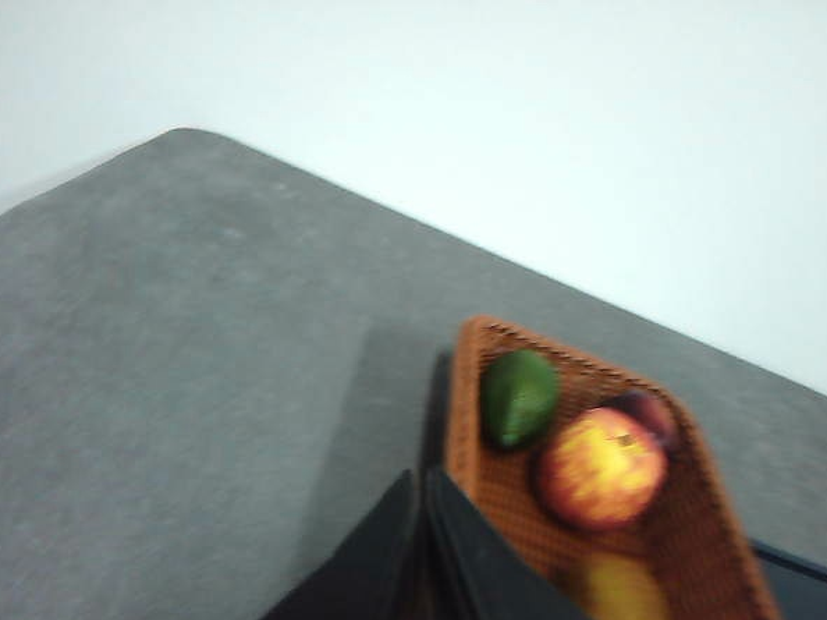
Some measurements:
Cam view up-or-down from the tool axis for the orange-brown fruit located at (623, 603): Down
Cam view up-or-down from the tool axis for the wicker basket located at (692, 559): Down
the wicker basket located at (692, 559) approach depth from the jaw tips: 21.4cm
the apple located at (602, 467) horizontal side vs hand: Right
the apple located at (602, 467) along-axis distance ahead of gripper: 21.4cm
required lateral move for the wicker basket located at (692, 559): Right
